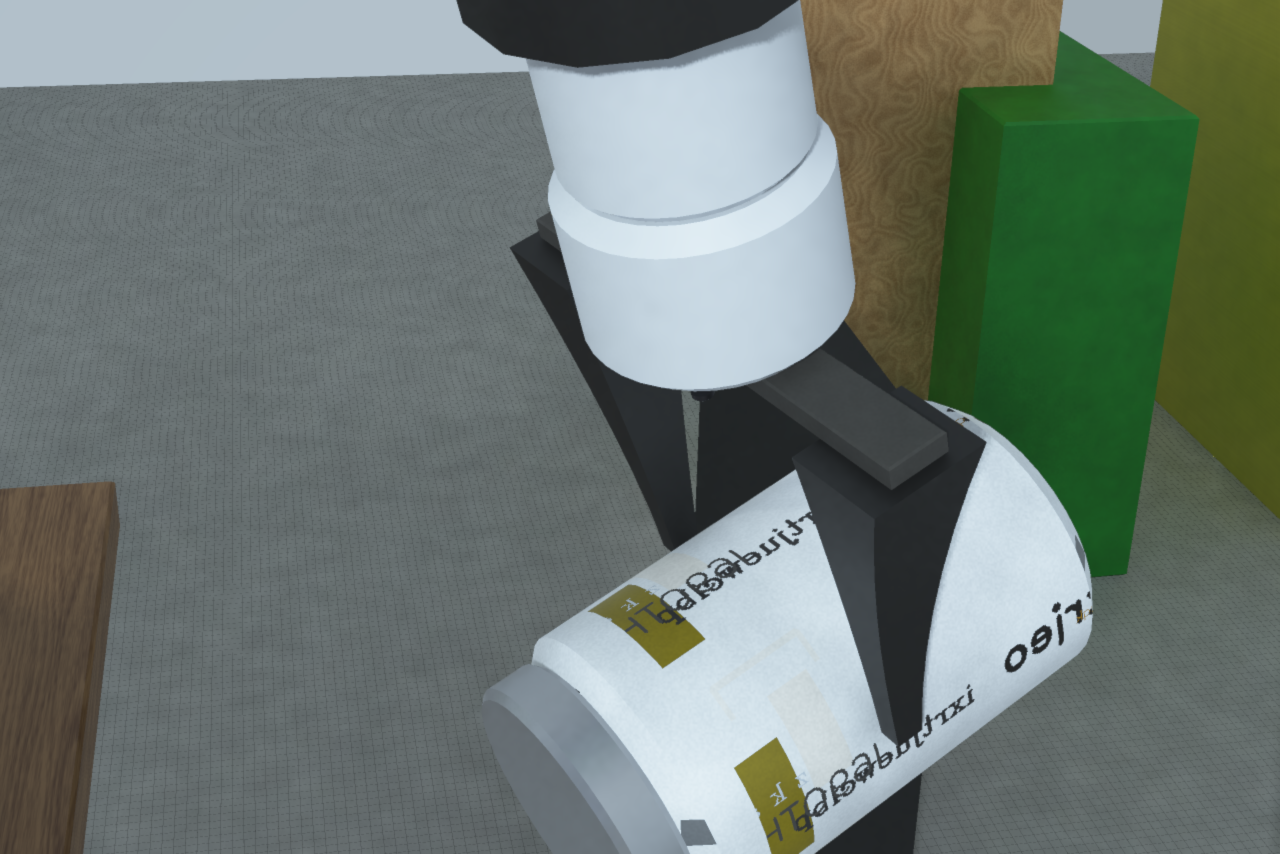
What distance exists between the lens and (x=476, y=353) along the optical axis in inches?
135.06

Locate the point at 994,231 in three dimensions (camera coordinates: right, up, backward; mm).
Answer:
(472, 260, -2453)

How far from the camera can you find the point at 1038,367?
255.9 centimetres

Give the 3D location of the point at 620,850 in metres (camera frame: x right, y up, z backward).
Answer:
(-0.004, -0.096, -0.419)

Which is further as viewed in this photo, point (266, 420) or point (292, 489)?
point (266, 420)

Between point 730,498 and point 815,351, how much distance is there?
1774 millimetres

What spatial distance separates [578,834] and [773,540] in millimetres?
86

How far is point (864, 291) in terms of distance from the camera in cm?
264.4

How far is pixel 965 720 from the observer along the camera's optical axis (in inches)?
18.14

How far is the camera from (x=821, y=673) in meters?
0.435

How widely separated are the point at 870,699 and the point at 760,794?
3.6 cm

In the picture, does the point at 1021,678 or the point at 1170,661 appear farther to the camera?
the point at 1170,661

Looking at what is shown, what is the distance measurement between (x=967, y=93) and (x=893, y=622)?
7.246 feet

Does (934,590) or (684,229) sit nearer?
(684,229)

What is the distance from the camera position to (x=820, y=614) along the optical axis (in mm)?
440

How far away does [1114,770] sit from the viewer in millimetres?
2313

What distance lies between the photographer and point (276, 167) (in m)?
4.387
